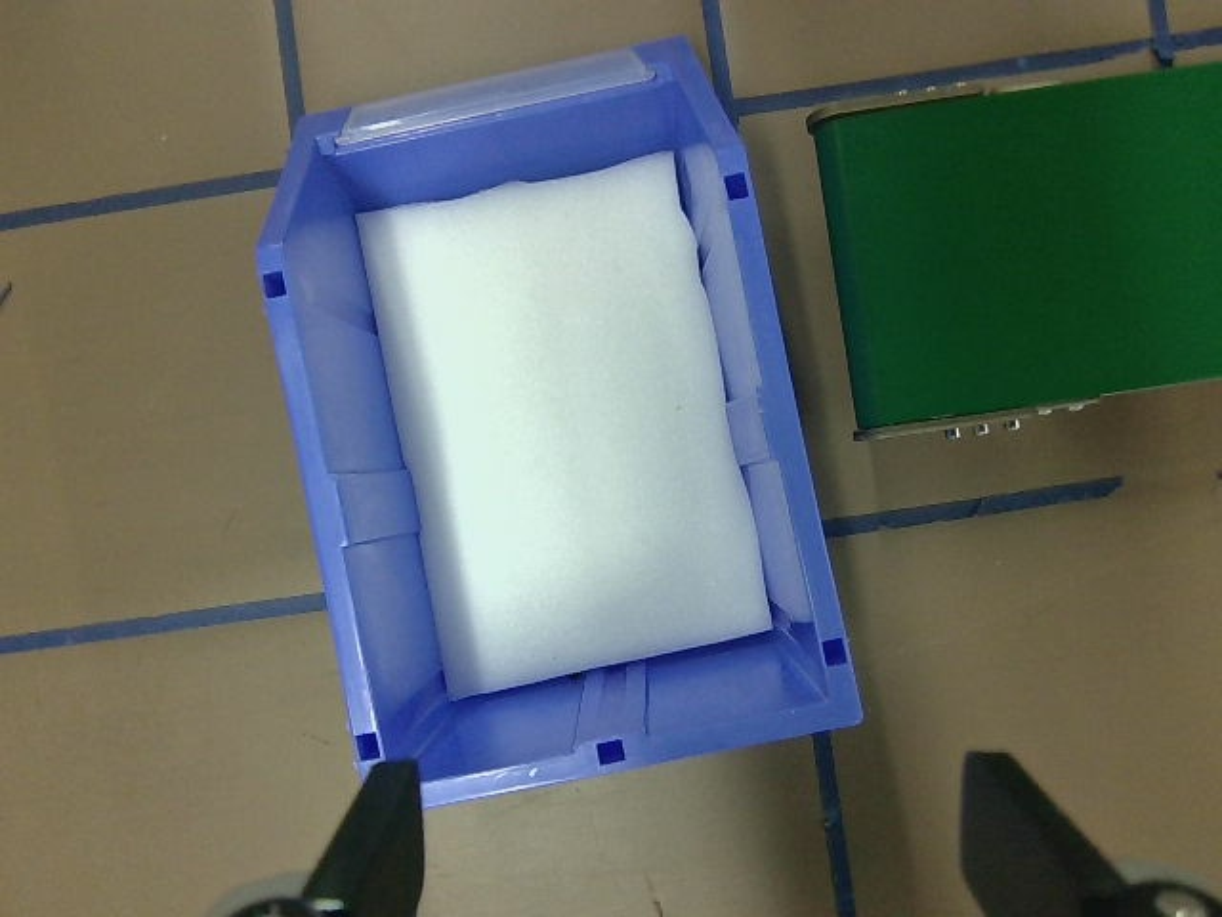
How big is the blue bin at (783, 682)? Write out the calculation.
Actual span ≈ 31.1 cm
Opposite edges: (483, 108), (616, 771)
Span in pixels = sqrt((616 - 483)^2 + (771 - 108)^2) = 676 px
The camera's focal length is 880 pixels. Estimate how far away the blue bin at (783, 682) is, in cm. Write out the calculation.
Depth = focal length * actual span / span in pixels = 880 * 31.1 / 676 = 40.5 cm
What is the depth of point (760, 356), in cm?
35.3
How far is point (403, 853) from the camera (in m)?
0.13
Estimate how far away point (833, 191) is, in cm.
42.3
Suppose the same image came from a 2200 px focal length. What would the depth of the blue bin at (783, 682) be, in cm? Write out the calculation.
Depth = focal length * actual span / span in pixels = 2200 * 31.1 / 676 = 101.2 cm
